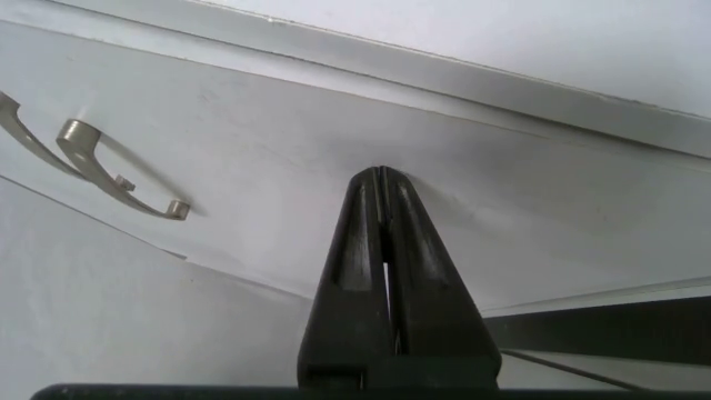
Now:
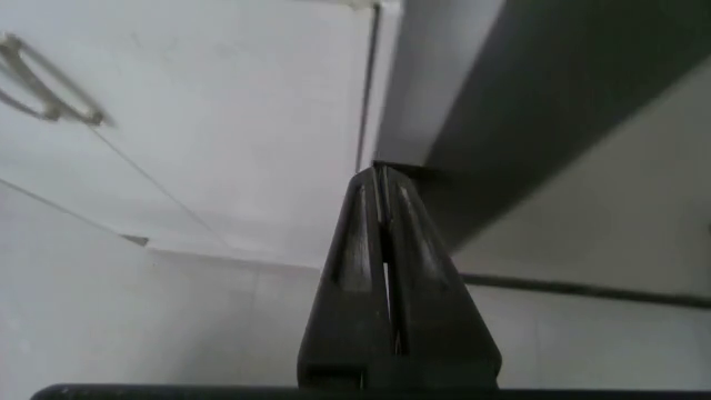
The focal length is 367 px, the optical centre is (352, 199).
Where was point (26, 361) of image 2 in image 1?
[56, 380]
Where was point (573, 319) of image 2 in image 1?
out of view
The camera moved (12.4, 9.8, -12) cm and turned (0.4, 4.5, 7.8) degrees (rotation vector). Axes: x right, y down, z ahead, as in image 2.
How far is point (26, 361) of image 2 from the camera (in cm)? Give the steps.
Match in image 1: (56, 380)
Lens distortion: small
Without the rotation = (56, 380) rotated by (-0.4, -4.5, -7.8) degrees = (34, 439)
Parallax in y = 439 - 361 = 78 px
Pixels from centre = 439 - 199 = 240 px
Depth = (focal length * move down - pixels from centre * move ahead) / parallax = (367 * 9.8 - 240 * (-12)) / 78 = (3596.6 - (-2880)) / 78 = 6476.6 / 78 = 83.0 cm
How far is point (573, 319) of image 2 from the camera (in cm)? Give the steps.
Match in image 1: out of view, so can't triangulate
Depth by eye: about 90.8 cm
